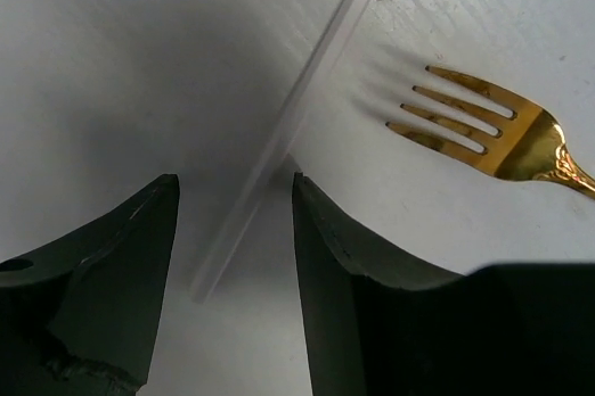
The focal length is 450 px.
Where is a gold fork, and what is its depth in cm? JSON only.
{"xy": [528, 148], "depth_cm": 14.2}
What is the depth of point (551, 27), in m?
0.13
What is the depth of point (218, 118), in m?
0.14
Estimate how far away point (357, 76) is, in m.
0.14
